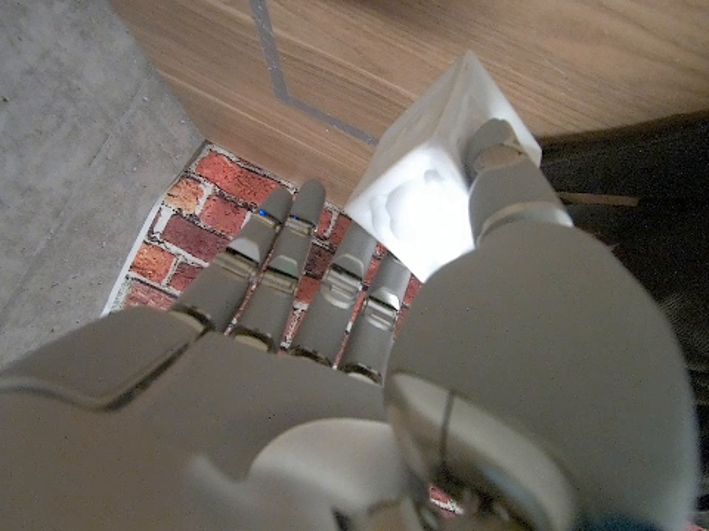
depth reading for the spot at column 271, row 40: 31.8 centimeters
block pixel: column 439, row 185
Euclidean distance the spot at column 89, row 213 to the spot at column 176, row 134: 18.9 centimeters
